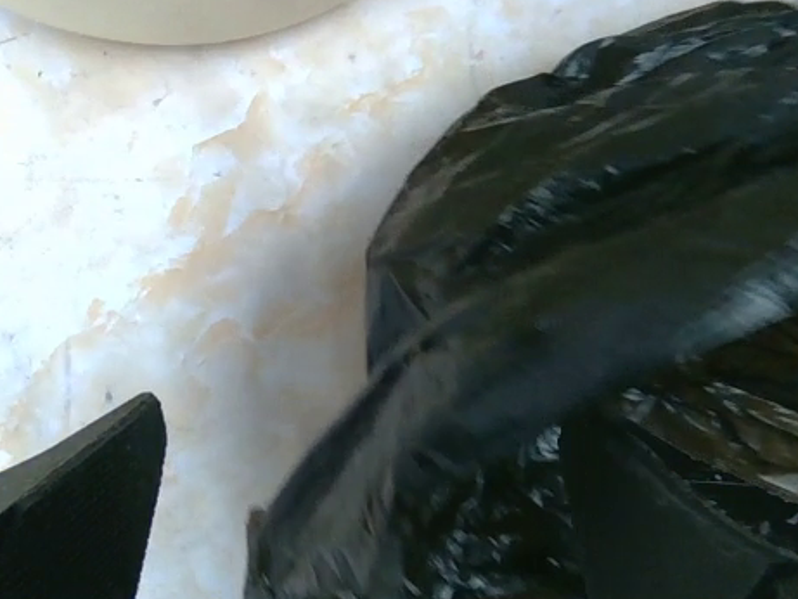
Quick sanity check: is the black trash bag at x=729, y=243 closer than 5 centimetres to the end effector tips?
nope
